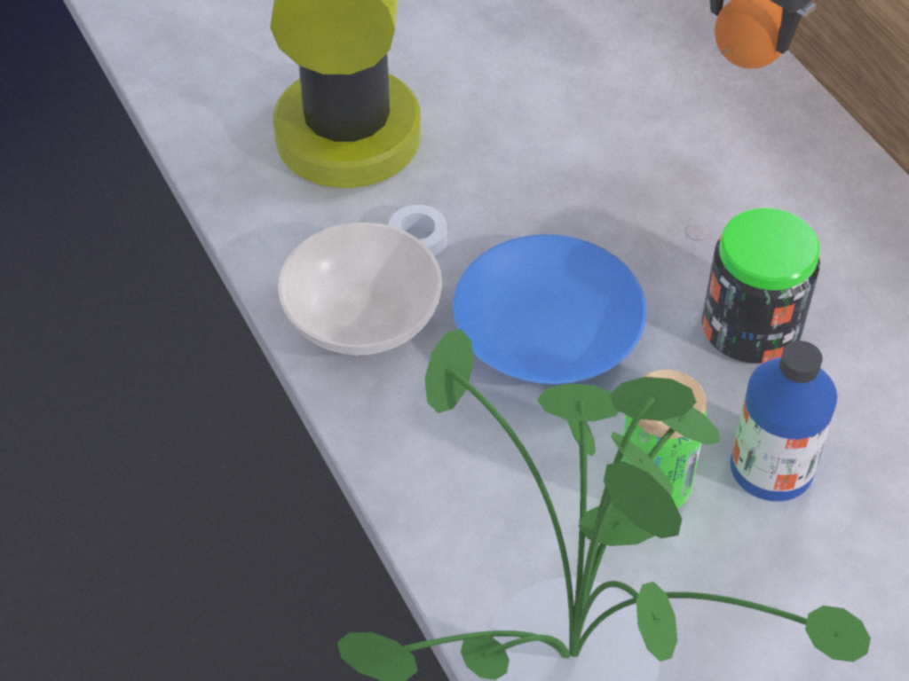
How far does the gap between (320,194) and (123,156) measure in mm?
1069

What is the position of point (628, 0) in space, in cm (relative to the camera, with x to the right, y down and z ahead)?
(18.0, -35.2, 167.8)

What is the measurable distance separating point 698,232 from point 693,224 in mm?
10

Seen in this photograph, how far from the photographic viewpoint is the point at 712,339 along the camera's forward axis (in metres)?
1.385

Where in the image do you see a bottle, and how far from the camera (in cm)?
(784, 424), 121.9 cm

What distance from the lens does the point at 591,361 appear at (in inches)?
54.15

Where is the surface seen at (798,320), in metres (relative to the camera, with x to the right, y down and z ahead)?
(0.286, -0.017, 1.348)

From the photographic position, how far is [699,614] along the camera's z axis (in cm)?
123.5

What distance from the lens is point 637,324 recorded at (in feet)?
4.522

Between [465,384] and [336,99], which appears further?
[336,99]

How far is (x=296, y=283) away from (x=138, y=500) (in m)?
0.792

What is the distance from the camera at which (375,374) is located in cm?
137.7

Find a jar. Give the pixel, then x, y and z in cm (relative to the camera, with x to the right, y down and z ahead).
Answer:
(761,285), at (24.6, -4.5, 130.3)

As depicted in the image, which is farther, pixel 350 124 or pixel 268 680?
pixel 268 680

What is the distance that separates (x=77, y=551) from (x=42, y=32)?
1008mm

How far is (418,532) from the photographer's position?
128.0cm

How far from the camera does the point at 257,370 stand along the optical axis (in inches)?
88.10

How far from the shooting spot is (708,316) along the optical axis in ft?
4.515

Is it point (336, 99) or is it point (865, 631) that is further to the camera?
point (336, 99)
